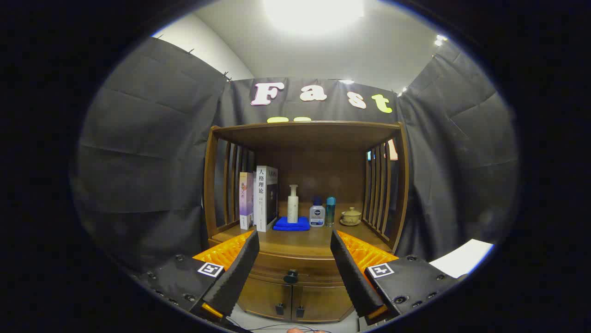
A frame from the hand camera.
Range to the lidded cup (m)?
0.553

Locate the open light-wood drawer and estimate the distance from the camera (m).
Not visible

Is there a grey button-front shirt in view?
No

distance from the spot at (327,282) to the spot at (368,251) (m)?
0.361

